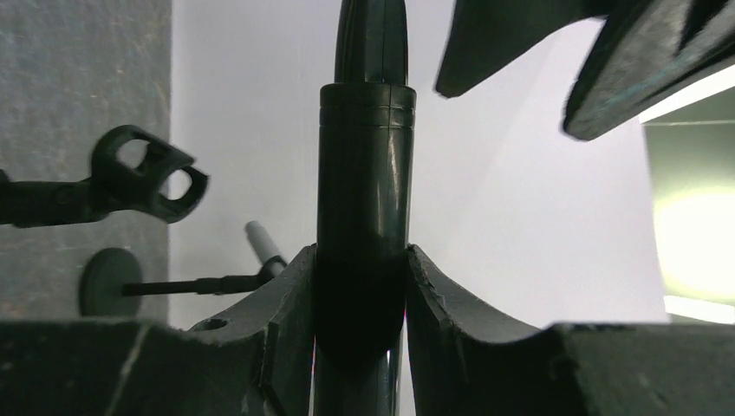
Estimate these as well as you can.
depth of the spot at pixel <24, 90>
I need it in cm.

37.5 centimetres.

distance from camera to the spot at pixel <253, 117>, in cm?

72.4 centimetres.

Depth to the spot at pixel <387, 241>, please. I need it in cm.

12.2 centimetres.

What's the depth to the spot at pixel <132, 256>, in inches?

20.3 inches.

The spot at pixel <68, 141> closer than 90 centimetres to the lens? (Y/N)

Y.

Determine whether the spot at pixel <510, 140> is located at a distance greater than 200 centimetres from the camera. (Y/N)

N.

